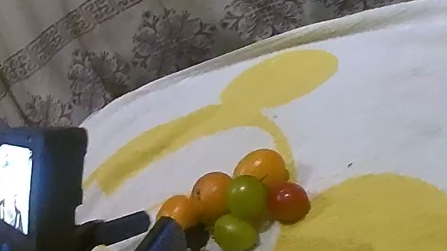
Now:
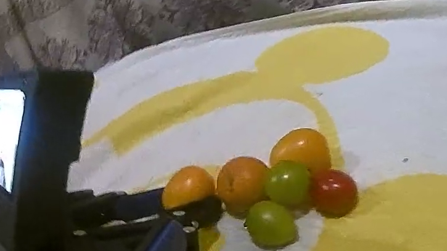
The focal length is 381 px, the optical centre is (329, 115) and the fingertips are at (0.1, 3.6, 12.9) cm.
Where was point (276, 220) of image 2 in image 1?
[238, 230]
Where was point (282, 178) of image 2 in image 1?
[240, 189]
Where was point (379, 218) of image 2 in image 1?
[329, 220]
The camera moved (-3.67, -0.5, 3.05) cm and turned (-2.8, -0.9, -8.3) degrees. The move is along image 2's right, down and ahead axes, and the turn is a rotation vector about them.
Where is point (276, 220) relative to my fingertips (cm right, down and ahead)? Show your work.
In image 1: (238, 230)
Lens distortion: too large to triangulate
Depth by eye ≈ 22.0 cm
Right of the camera ≈ -3.2 cm
Down from the camera ≈ 6.3 cm
From the fingertips = (right, down, depth) − fingertips = (-3.2, 6.3, 22.0) − (0.1, 3.6, 12.9) = (-3.3, 2.7, 9.1) cm
Between the fingers? no
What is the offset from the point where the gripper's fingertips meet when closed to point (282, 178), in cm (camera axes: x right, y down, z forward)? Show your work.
In image 1: (240, 189)
Lens distortion: too large to triangulate
Depth by eye ≈ 22.7 cm
Right of the camera = (x − centre x) × depth / focal length = (282 − 329) × 22.7 / 381 = -2.8 cm
Down from the camera = (y − centre y) × depth / focal length = (178 − 115) × 22.7 / 381 = 3.8 cm
From the fingertips = (right, down, depth) − fingertips = (-2.8, 3.8, 22.7) − (0.1, 3.6, 12.9) = (-2.9, 0.2, 9.8) cm
Between the fingers? no
